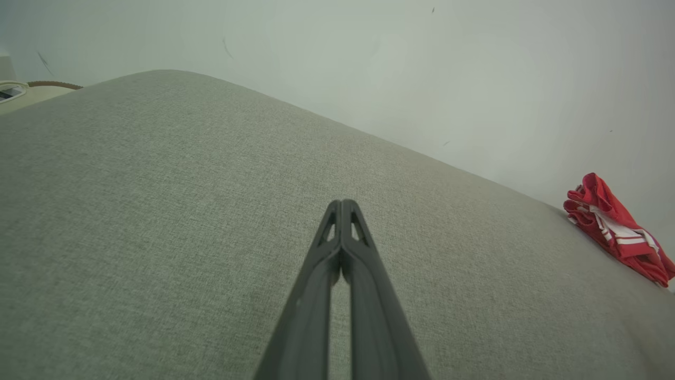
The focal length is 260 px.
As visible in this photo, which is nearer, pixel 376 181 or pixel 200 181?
pixel 200 181

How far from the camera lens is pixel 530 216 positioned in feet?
1.336

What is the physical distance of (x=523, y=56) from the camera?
0.535 metres

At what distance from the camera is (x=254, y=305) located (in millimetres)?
162

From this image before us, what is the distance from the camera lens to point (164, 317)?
14.3 centimetres

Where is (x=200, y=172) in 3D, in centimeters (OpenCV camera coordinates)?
(-11.8, -0.9, 22.6)

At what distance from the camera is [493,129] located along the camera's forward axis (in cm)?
62.0

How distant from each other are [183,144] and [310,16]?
16.25 inches

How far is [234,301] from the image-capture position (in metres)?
0.160

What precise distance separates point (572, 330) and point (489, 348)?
4.70 inches

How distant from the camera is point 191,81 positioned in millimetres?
395

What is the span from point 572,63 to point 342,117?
0.520 m

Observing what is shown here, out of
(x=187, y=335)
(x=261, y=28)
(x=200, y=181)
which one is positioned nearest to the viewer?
(x=187, y=335)

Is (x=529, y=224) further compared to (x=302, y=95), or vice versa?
(x=302, y=95)

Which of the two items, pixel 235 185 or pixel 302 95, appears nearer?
pixel 235 185

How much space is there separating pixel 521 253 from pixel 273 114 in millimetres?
364

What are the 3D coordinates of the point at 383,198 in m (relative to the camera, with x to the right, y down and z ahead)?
(0.054, 0.017, 0.284)

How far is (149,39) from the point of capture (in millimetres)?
544

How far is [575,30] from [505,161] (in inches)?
12.21

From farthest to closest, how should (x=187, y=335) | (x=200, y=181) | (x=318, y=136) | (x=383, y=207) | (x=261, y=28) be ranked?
(x=261, y=28) → (x=318, y=136) → (x=383, y=207) → (x=200, y=181) → (x=187, y=335)

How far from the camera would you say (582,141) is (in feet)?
2.044

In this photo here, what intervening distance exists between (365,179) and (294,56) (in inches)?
15.30

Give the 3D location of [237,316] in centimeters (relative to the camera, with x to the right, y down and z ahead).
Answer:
(-5.9, 8.1, 15.5)
